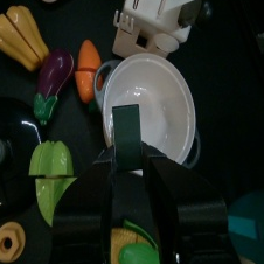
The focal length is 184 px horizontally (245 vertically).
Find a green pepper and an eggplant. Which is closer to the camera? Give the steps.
Green pepper: pixel (51, 175), depth: about 20.1 cm
Eggplant: pixel (54, 82), depth: about 22.9 cm
Depths: 20.1 < 22.9
Closer to the camera: green pepper
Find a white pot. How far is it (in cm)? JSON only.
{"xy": [157, 93], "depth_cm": 24.7}
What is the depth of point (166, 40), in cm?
19.9
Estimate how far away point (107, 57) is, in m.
0.279
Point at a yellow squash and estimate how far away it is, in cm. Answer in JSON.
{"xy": [16, 35], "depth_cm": 21.6}
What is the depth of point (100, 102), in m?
0.204
